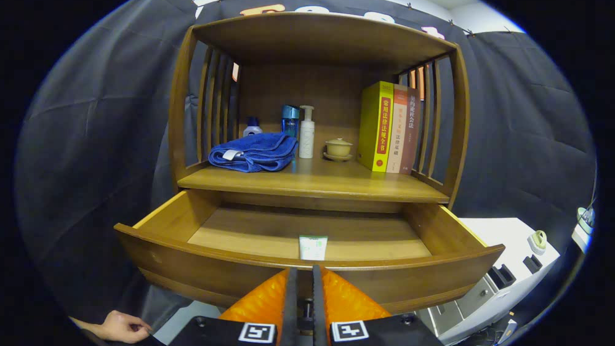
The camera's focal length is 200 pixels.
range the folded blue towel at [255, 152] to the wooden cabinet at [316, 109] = 316 mm
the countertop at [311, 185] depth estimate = 361 mm
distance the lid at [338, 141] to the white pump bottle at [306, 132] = 104 mm
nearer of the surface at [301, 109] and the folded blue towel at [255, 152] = The folded blue towel at [255, 152]
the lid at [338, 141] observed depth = 597 mm
